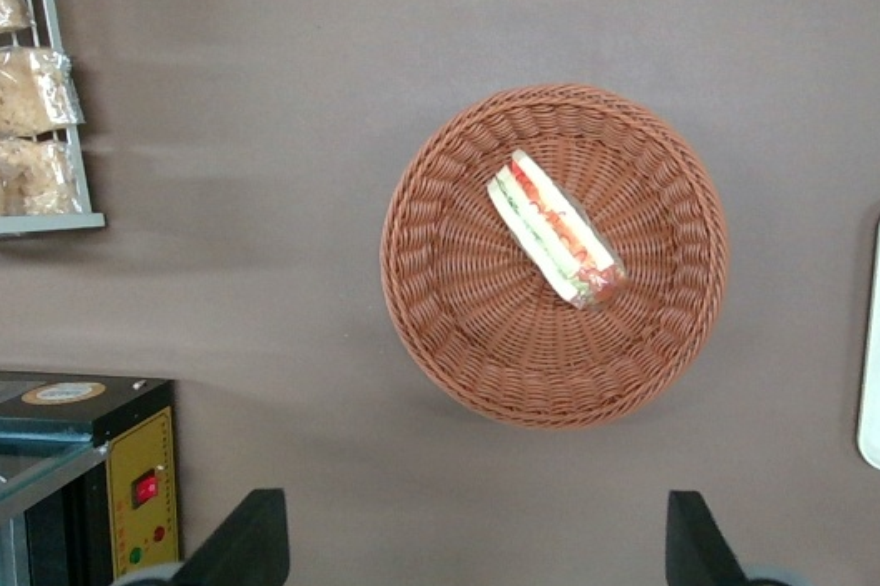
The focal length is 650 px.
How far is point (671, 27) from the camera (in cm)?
56.6
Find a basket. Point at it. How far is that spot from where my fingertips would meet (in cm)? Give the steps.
Where the fingertips would meet: at (482, 500), depth ≈ 16.3 cm
Basket: at (531, 360), depth ≈ 60.3 cm
Ahead = object depth − fingertip depth = 60.3 − 16.3 = 44.0 cm
Right of the fingertips ≈ 1.3 cm
Down from the fingertips ≈ 1.0 cm
Distance = √(ahead² + right² + down²) = √(44.0² + 1.3² + 1.0²) = 44.0 cm
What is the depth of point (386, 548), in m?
0.66
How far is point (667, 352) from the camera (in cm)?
56.7
